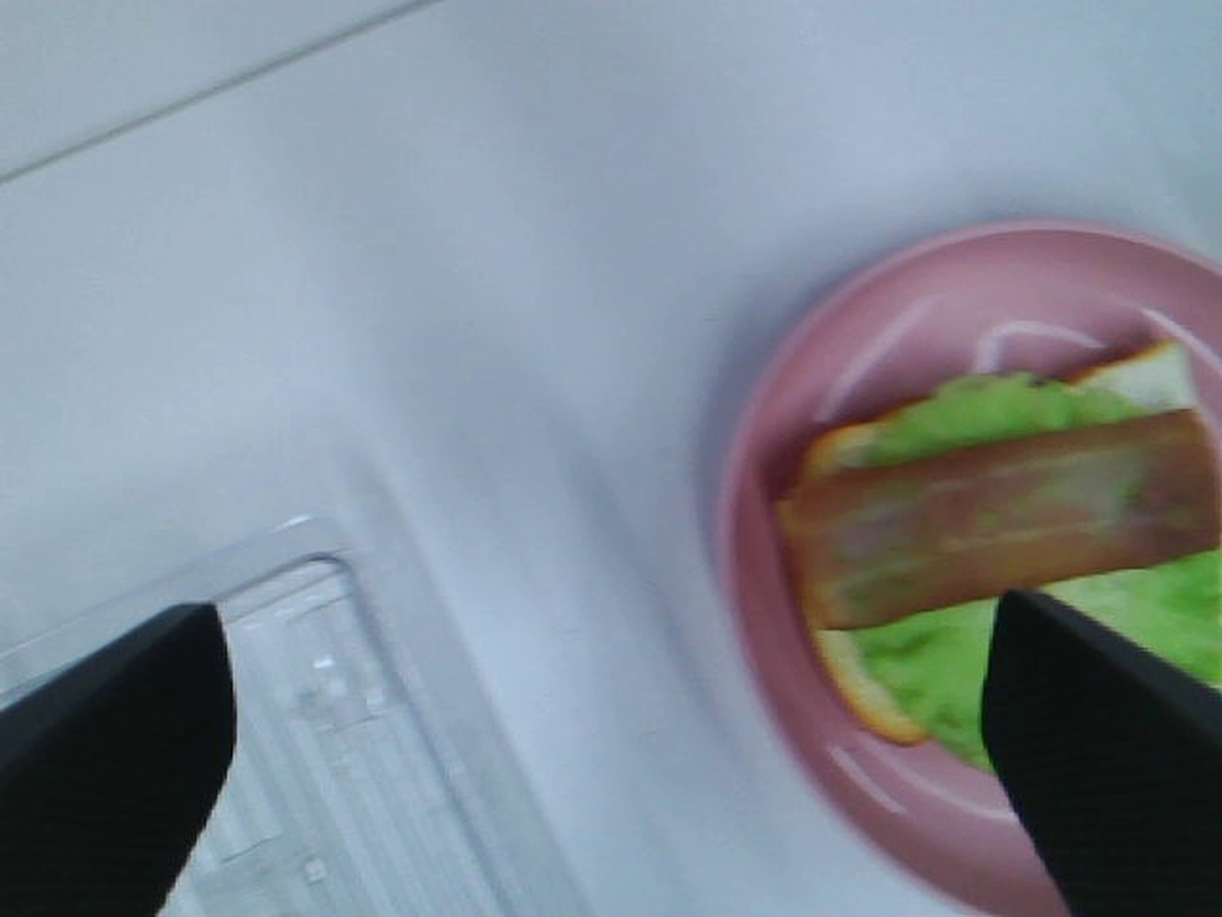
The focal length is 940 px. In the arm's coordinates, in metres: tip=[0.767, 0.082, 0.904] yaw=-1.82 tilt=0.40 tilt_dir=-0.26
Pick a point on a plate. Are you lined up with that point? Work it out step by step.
Plate: pixel (1051, 297)
Going straight down, the gripper lands at: (593, 535)
Error right in the picture ~ 0.143 m
Error up in the picture ~ 0.078 m
Picture right, in the arm's axes = (cos(yaw), sin(yaw)) = (cos(-1.82), sin(-1.82)) = (-0.247, -0.969)
Picture up, in the arm's axes = (-sin(yaw), cos(yaw)) = (0.969, -0.247)
Move = error right * picture right + error up * picture up = 0.143 * (-0.247, -0.969) + 0.078 * (0.969, -0.247) = (0.040, -0.158) m
New position = tip + move = (0.767, 0.082) + (0.040, -0.158) = (0.807, -0.076) m
Length of the move = sqrt(0.040**2 + (-0.158)**2) = 0.163 m
Lined up (within 0.02 m)? 0.163 >= 0.02, so no
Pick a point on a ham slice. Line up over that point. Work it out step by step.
Ham slice: pixel (888, 543)
Going straight down, the gripper lands at: (593, 535)
Error right in the picture ~ 0.085 m
Error up in the picture ~ 0.002 m
Picture right, in the arm's axes = (cos(yaw), sin(yaw)) = (cos(-1.82), sin(-1.82)) = (-0.247, -0.969)
Picture up, in the arm's axes = (-sin(yaw), cos(yaw)) = (0.969, -0.247)
Move = error right * picture right + error up * picture up = 0.085 * (-0.247, -0.969) + 0.002 * (0.969, -0.247) = (-0.019, -0.083) m
New position = tip + move = (0.767, 0.082) + (-0.019, -0.083) = (0.748, -0.001) m
Length of the move = sqrt((-0.019)**2 + (-0.083)**2) = 0.085 m
Lined up already (within 0.02 m)? 0.085 >= 0.02, so no
